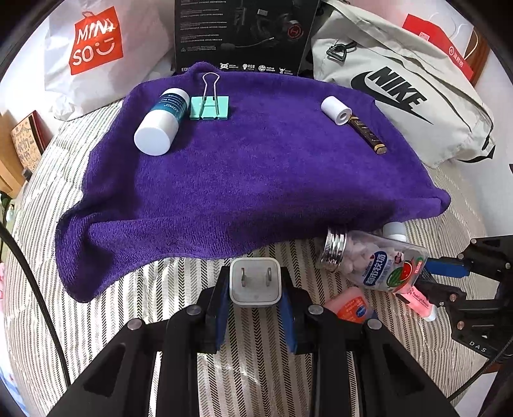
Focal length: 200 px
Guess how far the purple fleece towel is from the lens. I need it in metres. 0.158
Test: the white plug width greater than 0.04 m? No
